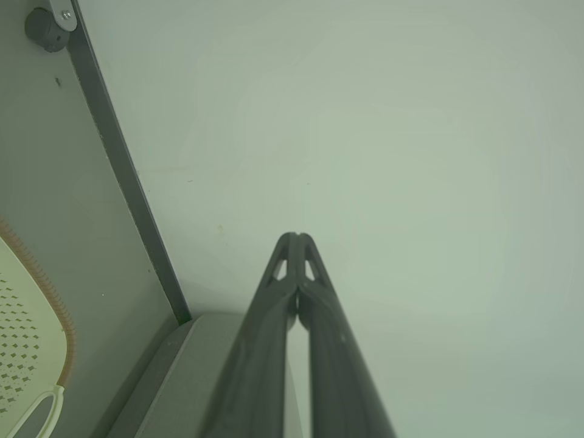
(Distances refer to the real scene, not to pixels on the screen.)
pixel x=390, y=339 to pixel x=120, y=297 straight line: 684 mm.
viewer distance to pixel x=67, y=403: 503 mm.
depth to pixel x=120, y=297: 659 mm.
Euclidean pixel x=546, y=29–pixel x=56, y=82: 826 mm.
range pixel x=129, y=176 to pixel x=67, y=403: 467 mm.
